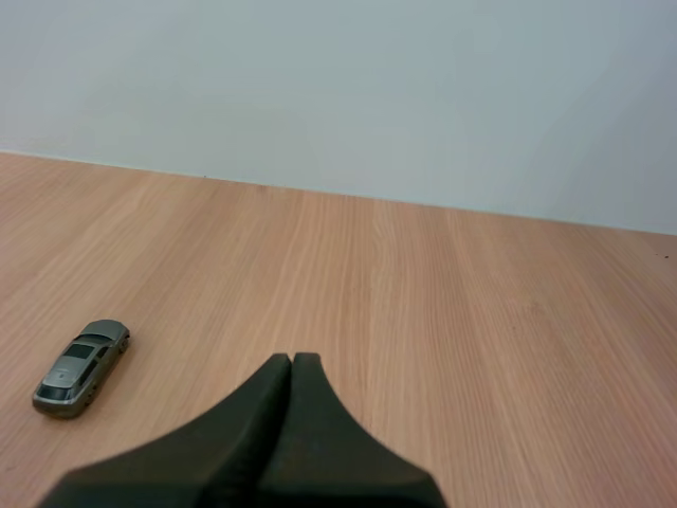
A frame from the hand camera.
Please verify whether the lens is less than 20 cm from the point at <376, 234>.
No
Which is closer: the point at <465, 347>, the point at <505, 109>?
the point at <465, 347>
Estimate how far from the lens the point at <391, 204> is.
Roughly 48.1 cm.
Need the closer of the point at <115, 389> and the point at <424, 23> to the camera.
The point at <115, 389> is nearer the lens.
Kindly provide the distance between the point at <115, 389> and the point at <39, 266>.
roughly 15.5 cm
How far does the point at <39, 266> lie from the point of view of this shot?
It's roughly 32.8 cm from the lens.
